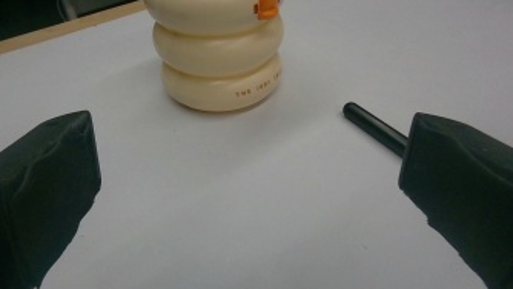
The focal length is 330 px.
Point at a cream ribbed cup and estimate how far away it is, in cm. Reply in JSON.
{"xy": [220, 28], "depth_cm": 21.9}
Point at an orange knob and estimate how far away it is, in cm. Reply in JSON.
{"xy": [268, 0], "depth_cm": 21.5}
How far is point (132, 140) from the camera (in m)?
0.25
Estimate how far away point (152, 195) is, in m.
0.21
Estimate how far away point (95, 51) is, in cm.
37.1
